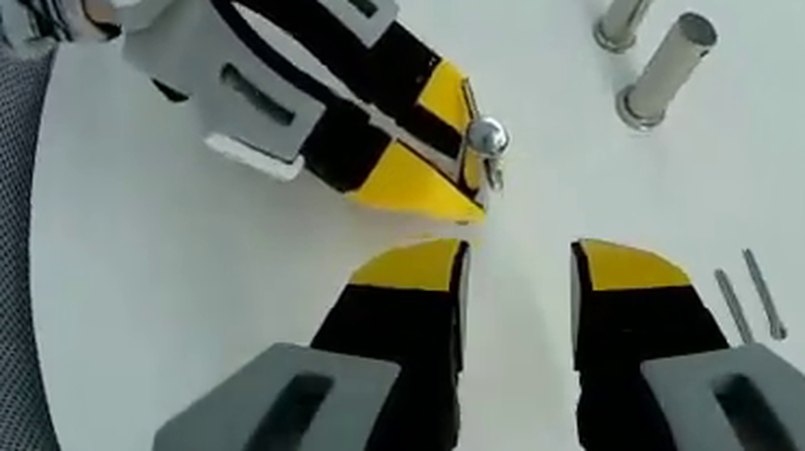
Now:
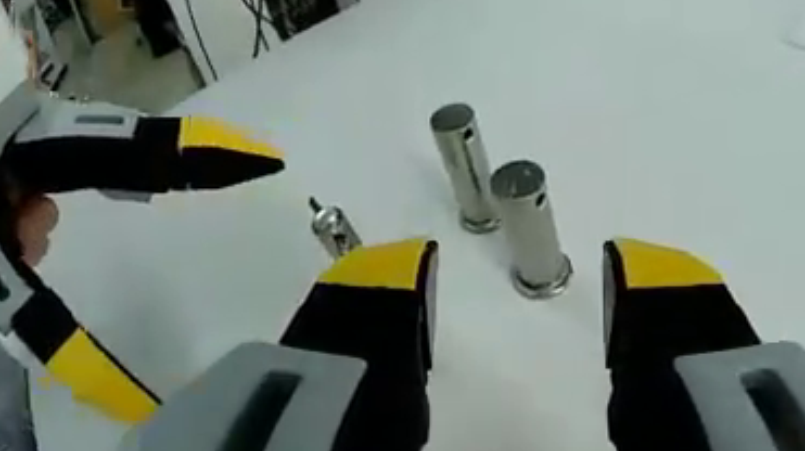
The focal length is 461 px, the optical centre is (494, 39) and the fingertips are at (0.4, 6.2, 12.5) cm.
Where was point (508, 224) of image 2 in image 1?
[656, 58]
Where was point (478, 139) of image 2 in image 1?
out of view
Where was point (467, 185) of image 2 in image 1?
[629, 4]
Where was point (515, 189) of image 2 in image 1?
[695, 36]
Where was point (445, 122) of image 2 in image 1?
out of view
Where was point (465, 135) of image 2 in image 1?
out of view
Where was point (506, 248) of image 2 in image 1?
[633, 74]
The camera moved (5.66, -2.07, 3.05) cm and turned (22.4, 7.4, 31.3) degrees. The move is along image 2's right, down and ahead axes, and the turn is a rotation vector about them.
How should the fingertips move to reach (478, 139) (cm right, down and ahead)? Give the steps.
Match in image 1: out of view, so can't triangulate
Estimated depth ~ 19.0 cm
Right of the camera = (x - centre x) * depth / focal length = (478 - 494) * 19.0 / 461 = -0.7 cm
Down from the camera = (y - centre y) * depth / focal length = (139 - 39) * 19.0 / 461 = 4.1 cm
Offset = (right, down, depth) - fingertips = (-0.7, 4.1, 19.0) - (0.4, 6.2, 12.5) = (-1.1, -2.1, 6.5) cm
Would the fingertips close on that exact spot? no
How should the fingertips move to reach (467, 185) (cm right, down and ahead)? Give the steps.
Match in image 1: (629, 4)
Lens distortion: small
With the camera's turn undone = (629, 4) rotated by (-22.4, -7.4, -31.3) degrees = (582, 128)
Shift in x = 582 - 467 = 115 px
Pixels from centre = 582 - 494 = 88 px
Depth = (focal length * move right - pixels from centre * move ahead) / shift = (461 * 5.66 - 88 * 3.05) / 115 = (2609.26 - 268.4) / 115 = 2340.86 / 115 = 20.4 cm
Right of the camera ~ -1.2 cm
Down from the camera ~ 6.7 cm
Offset = (right, down, depth) - fingertips = (-1.2, 6.7, 20.4) - (0.4, 6.2, 12.5) = (-1.6, 0.5, 7.9) cm
Would the fingertips close on that exact spot? no
